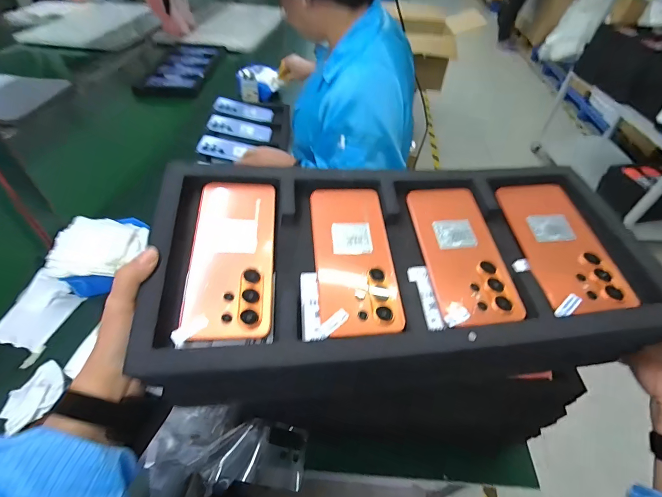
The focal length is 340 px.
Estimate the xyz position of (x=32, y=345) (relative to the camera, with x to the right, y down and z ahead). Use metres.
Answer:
(-0.470, 0.152, 0.537)

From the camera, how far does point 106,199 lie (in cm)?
84.7

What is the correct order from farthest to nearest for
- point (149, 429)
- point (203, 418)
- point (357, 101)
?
point (357, 101) → point (203, 418) → point (149, 429)

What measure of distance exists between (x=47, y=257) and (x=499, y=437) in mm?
825

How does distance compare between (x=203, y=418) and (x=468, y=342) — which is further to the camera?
(x=203, y=418)

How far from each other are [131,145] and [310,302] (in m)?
0.893

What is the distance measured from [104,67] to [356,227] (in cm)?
141.0

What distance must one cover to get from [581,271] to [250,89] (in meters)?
1.084

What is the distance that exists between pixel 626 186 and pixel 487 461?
1.734m

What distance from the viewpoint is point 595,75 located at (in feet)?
6.316

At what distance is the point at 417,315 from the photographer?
30.7 centimetres

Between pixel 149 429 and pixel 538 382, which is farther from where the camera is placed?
pixel 538 382

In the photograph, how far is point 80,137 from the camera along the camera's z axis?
2.683 ft

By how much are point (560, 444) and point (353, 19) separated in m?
1.295

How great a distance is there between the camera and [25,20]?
1.621 m

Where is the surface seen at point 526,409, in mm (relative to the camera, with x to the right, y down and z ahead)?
(324, 266, 565)

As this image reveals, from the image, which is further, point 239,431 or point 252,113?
point 252,113

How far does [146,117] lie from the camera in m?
1.143

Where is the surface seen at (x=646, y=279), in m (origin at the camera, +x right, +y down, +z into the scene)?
(0.297, 0.029, 0.321)

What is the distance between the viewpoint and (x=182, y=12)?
1572 mm

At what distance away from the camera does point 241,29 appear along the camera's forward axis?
2065 mm

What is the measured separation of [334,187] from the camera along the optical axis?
39.2 cm

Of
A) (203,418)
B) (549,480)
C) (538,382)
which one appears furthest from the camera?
(549,480)
